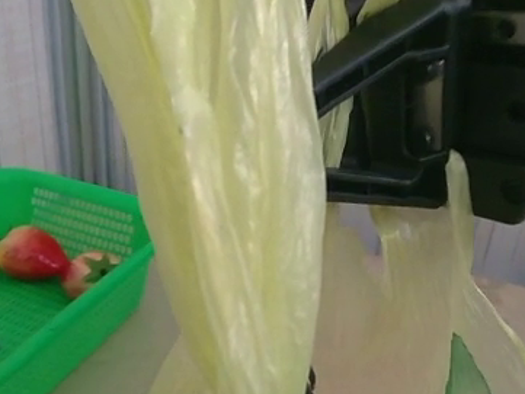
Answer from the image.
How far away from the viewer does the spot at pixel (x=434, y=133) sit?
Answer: 174 millimetres
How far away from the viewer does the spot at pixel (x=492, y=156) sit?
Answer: 174 millimetres
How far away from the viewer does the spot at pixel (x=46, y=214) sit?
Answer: 634 millimetres
